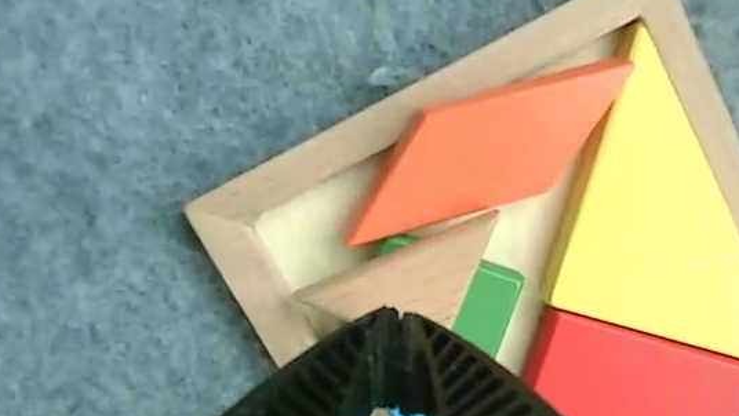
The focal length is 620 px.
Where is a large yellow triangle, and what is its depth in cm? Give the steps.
Location: (651, 258)
Edge pixels: (546, 274), (721, 195)
Apparent size = sqrt((721 - 546)^2 + (274 - 195)^2) = 192 px
True size ≈ 4.5 cm
Distance from the camera = focal length * true size / apparent size = 620 * 4.5 / 192 = 14.5 cm
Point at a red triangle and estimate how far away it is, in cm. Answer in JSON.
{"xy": [641, 394], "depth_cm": 15.2}
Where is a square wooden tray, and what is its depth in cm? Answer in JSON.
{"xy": [272, 226], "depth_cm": 14.5}
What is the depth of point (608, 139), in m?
0.143
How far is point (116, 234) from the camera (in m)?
0.144
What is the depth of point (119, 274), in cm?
14.5
